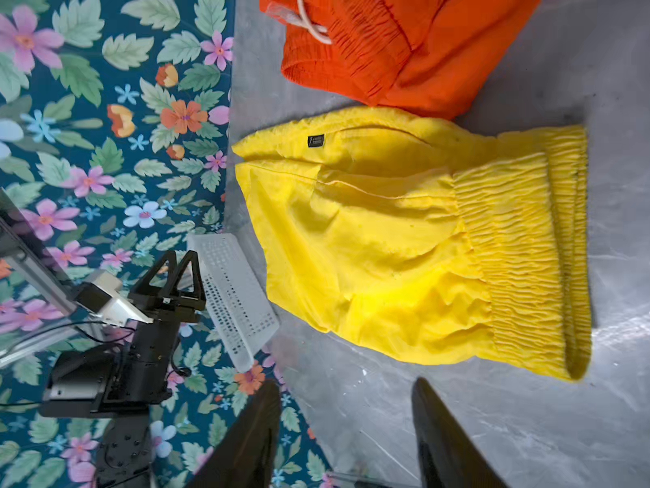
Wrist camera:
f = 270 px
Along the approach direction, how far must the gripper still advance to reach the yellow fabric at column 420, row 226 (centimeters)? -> About 12.3 centimeters along the axis.
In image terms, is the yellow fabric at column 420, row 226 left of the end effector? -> no
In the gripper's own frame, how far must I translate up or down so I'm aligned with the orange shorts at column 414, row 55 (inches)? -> It's 4.4 inches up.
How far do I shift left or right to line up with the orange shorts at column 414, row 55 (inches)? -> It's 2.4 inches right.
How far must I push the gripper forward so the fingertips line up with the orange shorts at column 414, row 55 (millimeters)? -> Something like 198 millimeters.
